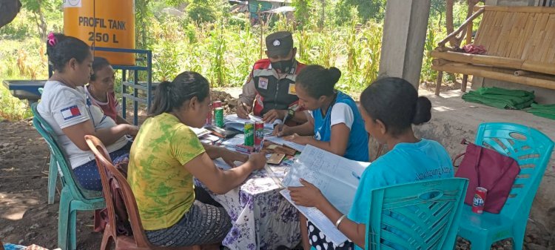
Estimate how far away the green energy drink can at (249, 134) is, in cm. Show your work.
Endpoints: (249, 122), (248, 146)
Physical size ≈ 15.5 cm
Size in the image = √((249 - 248)² + (146 - 122)²) = 24 px
Focal length ≈ 400 px
Depth = focal length × physical size / size in the image = 400 × 15.5 / 24 = 258.3 cm
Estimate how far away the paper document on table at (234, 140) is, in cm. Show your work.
Endpoints: (221, 144), (244, 138)
Physical size ≈ 16.4 cm
Size in the image = √((244 - 221)² + (144 - 138)²) = 24 px
Depth = focal length × physical size / size in the image = 400 × 16.4 / 24 = 273.3 cm
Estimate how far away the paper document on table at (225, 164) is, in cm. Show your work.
Endpoints: (213, 160), (239, 165)
Physical size ≈ 15.9 cm
Size in the image = √((239 - 213)² + (165 - 160)²) = 26 px
Depth = focal length × physical size / size in the image = 400 × 15.9 / 26 = 244.6 cm
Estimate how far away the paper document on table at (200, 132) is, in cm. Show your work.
Endpoints: (189, 127), (210, 132)
Physical size ≈ 15.6 cm
Size in the image = √((210 - 189)² + (132 - 127)²) = 22 px
Depth = focal length × physical size / size in the image = 400 × 15.6 / 22 = 283.6 cm
